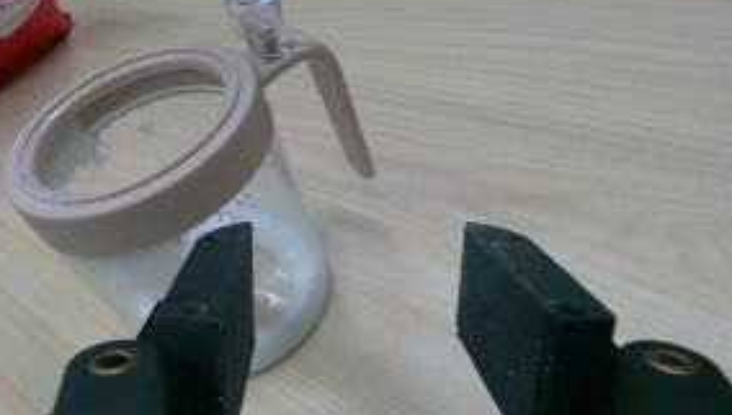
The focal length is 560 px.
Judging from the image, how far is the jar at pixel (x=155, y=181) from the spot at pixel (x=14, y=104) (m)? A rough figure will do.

0.33 m

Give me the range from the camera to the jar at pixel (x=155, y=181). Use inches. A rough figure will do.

5 in

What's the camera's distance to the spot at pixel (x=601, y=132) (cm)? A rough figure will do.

25 cm

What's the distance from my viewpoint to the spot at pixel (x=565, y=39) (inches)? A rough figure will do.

12 in

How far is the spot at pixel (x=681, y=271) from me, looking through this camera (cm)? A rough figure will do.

20 cm

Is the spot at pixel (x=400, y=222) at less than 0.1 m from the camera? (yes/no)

no

